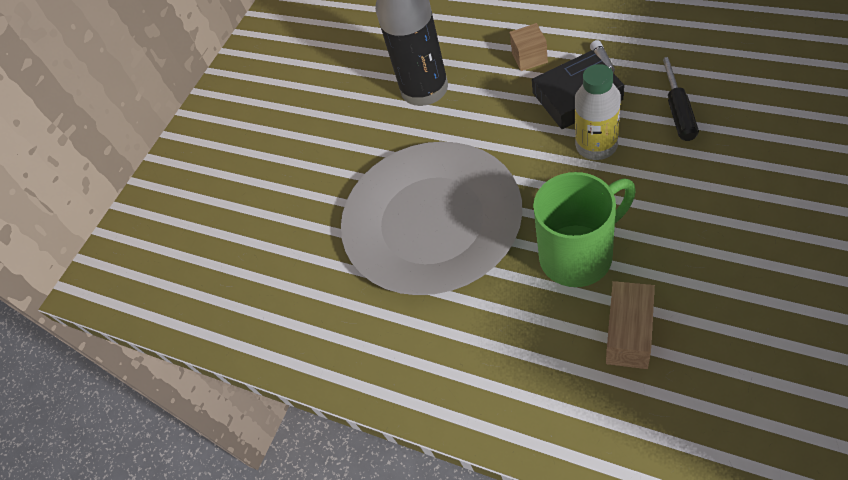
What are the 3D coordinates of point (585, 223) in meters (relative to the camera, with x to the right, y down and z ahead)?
(0.171, -0.017, 0.751)

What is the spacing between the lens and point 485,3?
98.1 cm

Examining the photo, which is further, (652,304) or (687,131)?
(687,131)

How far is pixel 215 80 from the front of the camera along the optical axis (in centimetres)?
100.3

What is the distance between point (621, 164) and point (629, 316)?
0.212 meters

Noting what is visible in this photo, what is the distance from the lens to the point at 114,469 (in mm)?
1476

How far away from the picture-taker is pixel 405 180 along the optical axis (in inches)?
32.81

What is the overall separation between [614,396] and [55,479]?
1311 mm

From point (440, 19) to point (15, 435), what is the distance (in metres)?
1.316

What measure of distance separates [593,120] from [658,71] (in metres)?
0.167

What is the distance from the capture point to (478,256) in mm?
754

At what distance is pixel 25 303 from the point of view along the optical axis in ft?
2.708

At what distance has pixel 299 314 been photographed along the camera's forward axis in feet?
2.530

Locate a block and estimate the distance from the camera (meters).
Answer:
(630,325), 0.649 meters

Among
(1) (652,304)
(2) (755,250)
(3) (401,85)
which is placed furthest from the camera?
(3) (401,85)

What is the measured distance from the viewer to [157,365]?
1065 millimetres

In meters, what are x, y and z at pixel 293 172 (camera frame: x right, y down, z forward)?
(-0.162, -0.084, 0.882)

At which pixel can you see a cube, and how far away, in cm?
(529,47), 87.1 cm

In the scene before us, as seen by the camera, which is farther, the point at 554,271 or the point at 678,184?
the point at 678,184
